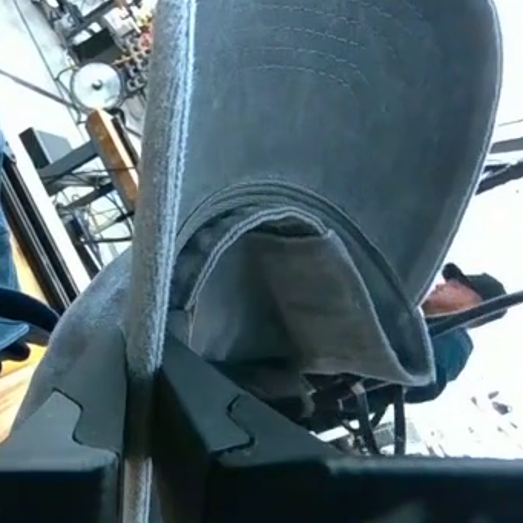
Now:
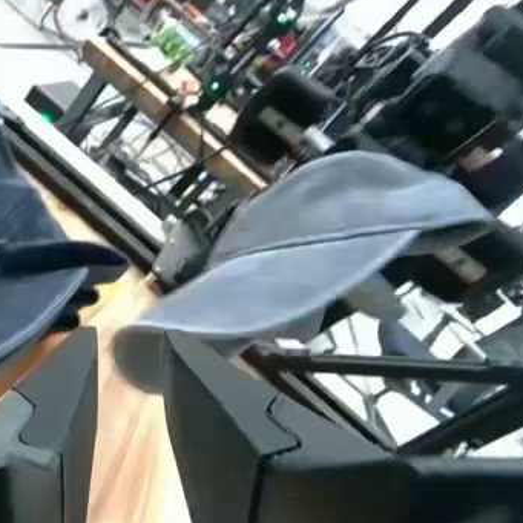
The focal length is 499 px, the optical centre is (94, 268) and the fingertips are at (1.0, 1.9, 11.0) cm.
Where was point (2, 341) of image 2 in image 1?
out of view
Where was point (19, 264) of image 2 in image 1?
out of view
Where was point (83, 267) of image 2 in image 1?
[24, 323]
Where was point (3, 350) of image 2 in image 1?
out of view
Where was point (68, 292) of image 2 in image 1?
[4, 341]
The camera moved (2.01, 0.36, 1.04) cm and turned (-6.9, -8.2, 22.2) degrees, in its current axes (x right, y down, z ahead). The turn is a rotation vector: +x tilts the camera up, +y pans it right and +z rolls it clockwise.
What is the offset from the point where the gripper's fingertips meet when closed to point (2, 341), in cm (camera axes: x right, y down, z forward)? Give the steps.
Same point in image 1: out of view, so can't triangulate
Estimated depth: about 31.1 cm
Right of the camera = (x - centre x) * depth / focal length = (2 - 94) * 31.1 / 499 = -5.7 cm
Down from the camera = (y - centre y) * depth / focal length = (341 - 268) * 31.1 / 499 = 4.5 cm
Offset = (right, down, depth) - fingertips = (-5.7, 4.5, 31.1) - (1.0, 1.9, 11.0) = (-6.7, 2.6, 20.1) cm
Would the fingertips close on that exact spot? no
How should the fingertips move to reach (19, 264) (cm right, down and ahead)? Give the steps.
Same point in image 1: out of view, so can't triangulate
Estimated depth: about 36.5 cm
Right of the camera = (x - centre x) * depth / focal length = (19 - 94) * 36.5 / 499 = -5.5 cm
Down from the camera = (y - centre y) * depth / focal length = (264 - 268) * 36.5 / 499 = -0.3 cm
Offset = (right, down, depth) - fingertips = (-5.5, -0.3, 36.5) - (1.0, 1.9, 11.0) = (-6.5, -2.2, 25.5) cm
Would the fingertips close on that exact spot? no
